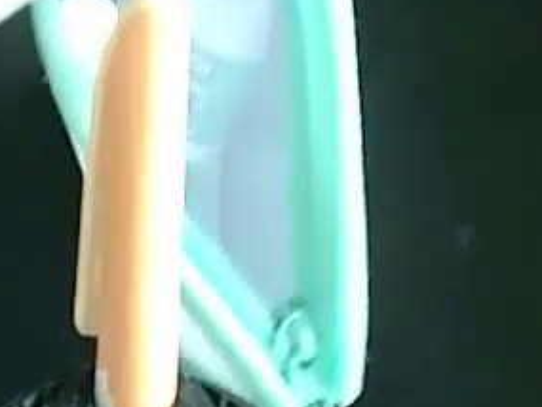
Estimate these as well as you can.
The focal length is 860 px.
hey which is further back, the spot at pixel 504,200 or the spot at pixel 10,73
The spot at pixel 504,200 is deeper.
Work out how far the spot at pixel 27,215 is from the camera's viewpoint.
Its depth is about 366 mm.
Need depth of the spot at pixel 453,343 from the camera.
I'd say 428 mm.
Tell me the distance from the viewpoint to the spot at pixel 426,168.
Depth: 455 mm.
